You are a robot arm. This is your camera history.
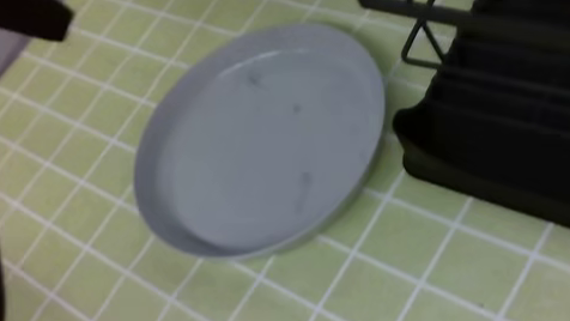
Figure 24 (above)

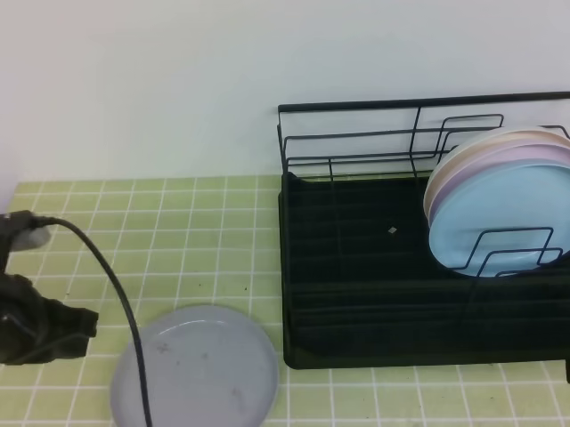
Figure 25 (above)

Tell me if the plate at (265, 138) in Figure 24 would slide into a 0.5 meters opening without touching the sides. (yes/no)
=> Yes
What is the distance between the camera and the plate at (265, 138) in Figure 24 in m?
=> About 0.496 meters
